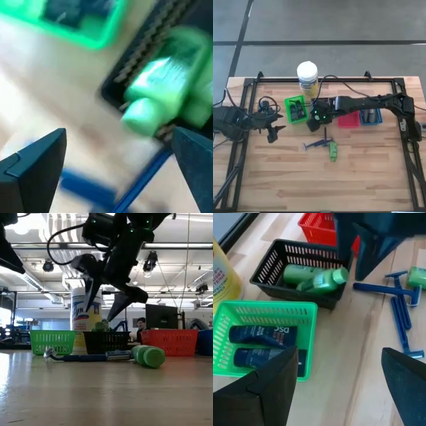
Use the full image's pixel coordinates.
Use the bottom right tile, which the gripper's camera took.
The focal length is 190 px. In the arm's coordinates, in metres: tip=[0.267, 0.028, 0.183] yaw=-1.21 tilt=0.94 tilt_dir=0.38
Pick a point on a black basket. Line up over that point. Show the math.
Black basket: pixel (280, 256)
Where the gripper would land: (334, 409)
Offset right in the image ≈ -0.101 m
Offset up in the image ≈ 0.271 m
Image right, in the arm's axes = (cos(yaw), sin(yaw)) = (cos(-1.21), sin(-1.21)) = (0.353, -0.936)
Image up, in the arm's axes = (-sin(yaw), cos(yaw)) = (0.936, 0.353)
Move = offset right * image right + offset up * image up = -0.101 * (0.353, -0.936) + 0.271 * (0.936, 0.353) = (0.218, 0.190) m
New position = tip + move = (0.267, 0.028) + (0.218, 0.190) = (0.485, 0.218) m
Distance to move = sqrt(0.218^2 + 0.190^2) = 0.289 m
Lined up before the move (within 0.02 m)? 0.289 >= 0.02, so no
